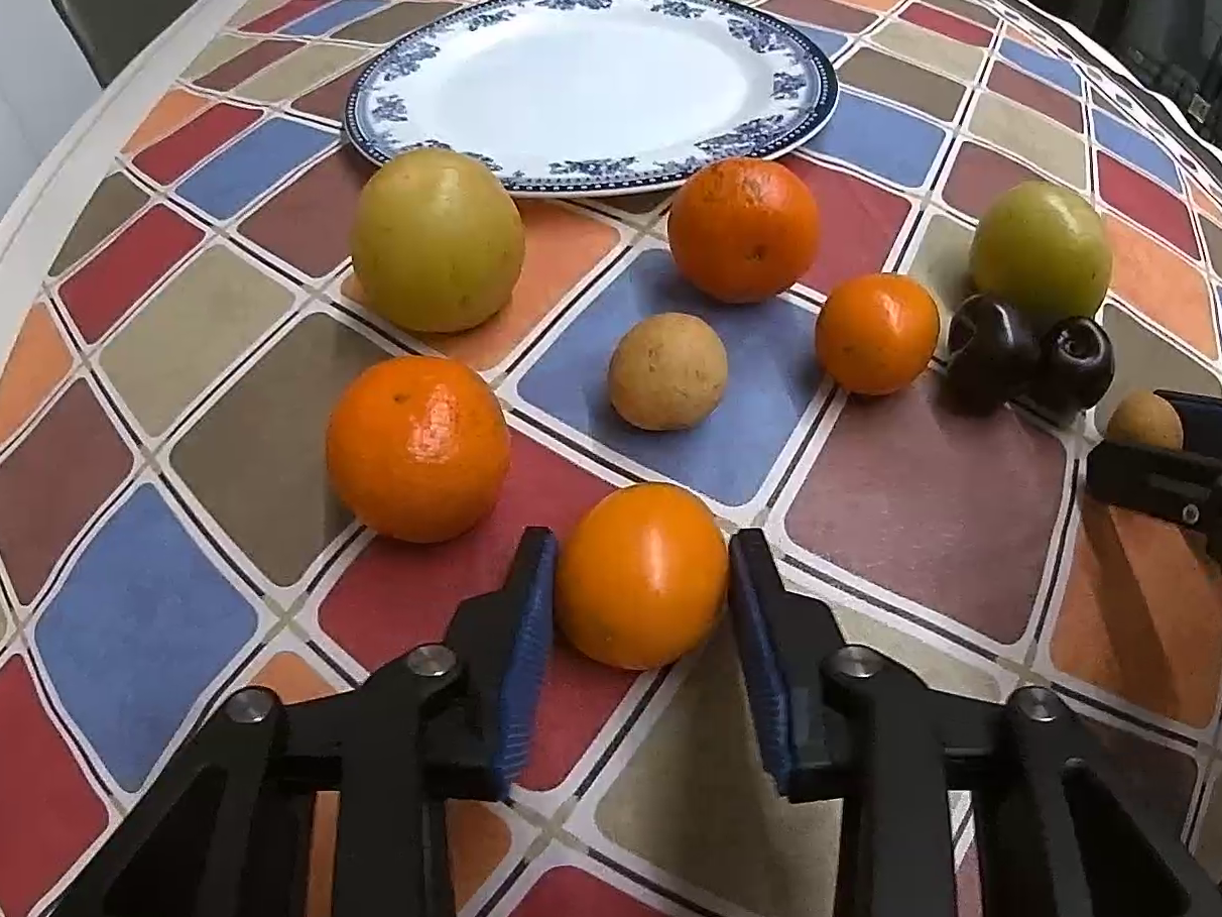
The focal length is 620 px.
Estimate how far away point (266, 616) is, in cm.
11.8
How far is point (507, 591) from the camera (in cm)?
9.9
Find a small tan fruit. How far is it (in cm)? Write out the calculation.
Pixel: (668, 365)
Opposite edges: (609, 371), (727, 371)
Size in pixels = 727 - 609 = 118 px
True size ≈ 2.7 cm
Distance = focal length * true size / size in pixels = 620 * 2.7 / 118 = 14.2 cm
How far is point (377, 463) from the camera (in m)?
0.110
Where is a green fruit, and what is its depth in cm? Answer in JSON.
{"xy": [439, 238], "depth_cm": 14.0}
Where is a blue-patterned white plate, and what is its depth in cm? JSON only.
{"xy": [601, 88], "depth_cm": 24.7}
